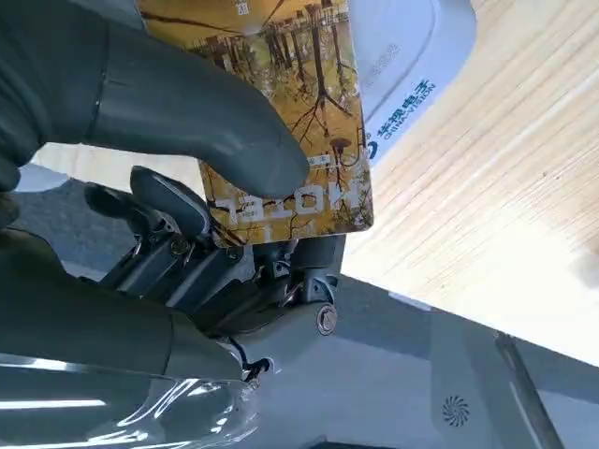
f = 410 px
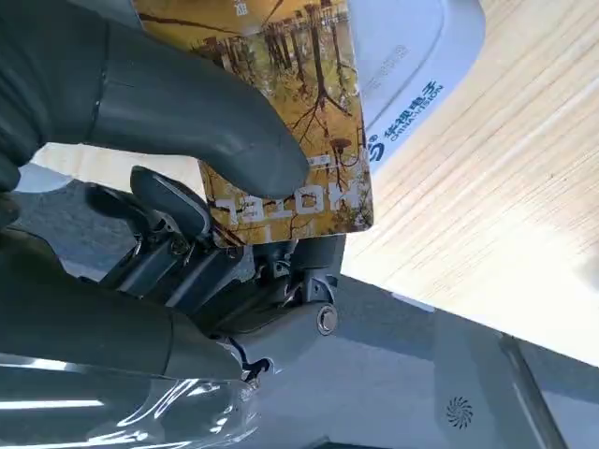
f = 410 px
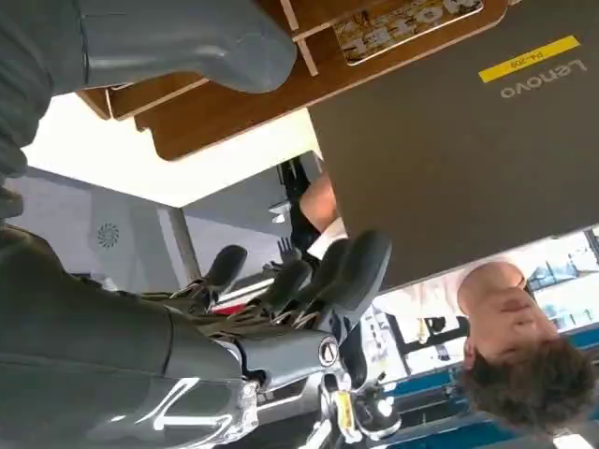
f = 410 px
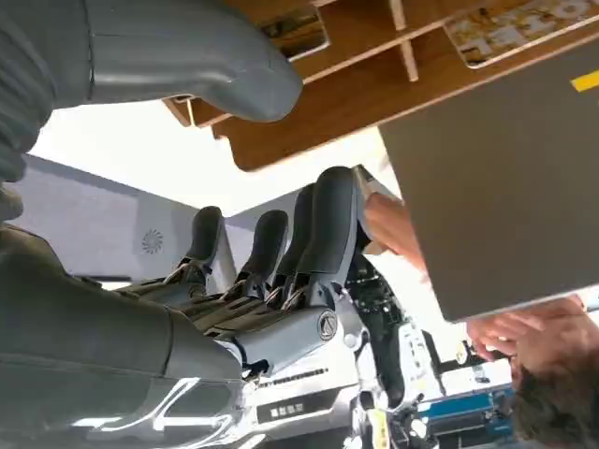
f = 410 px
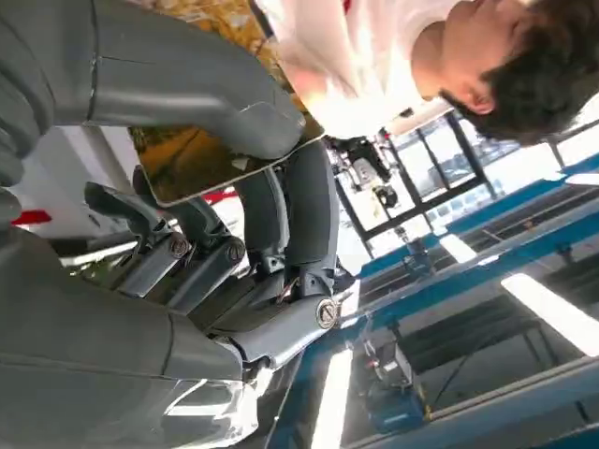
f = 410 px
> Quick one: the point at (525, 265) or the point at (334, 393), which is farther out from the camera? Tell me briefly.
Farther: the point at (525, 265)
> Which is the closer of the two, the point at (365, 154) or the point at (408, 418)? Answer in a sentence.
That would be the point at (408, 418).
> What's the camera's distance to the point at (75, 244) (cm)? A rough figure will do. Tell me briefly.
Roughly 120 cm.
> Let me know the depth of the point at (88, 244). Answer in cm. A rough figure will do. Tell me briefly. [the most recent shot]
119 cm, roughly.
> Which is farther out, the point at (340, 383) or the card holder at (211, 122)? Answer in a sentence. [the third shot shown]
My answer is the point at (340, 383).
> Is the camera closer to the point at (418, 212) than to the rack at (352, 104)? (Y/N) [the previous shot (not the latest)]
N
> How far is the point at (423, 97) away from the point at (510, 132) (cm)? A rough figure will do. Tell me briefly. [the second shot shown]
About 5 cm, straight-line.
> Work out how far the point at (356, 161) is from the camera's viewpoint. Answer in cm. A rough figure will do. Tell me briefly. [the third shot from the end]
33 cm from the camera.
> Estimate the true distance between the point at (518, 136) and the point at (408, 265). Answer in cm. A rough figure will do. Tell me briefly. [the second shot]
Best guess: 9 cm.
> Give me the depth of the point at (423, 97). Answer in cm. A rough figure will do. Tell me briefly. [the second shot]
Roughly 13 cm.
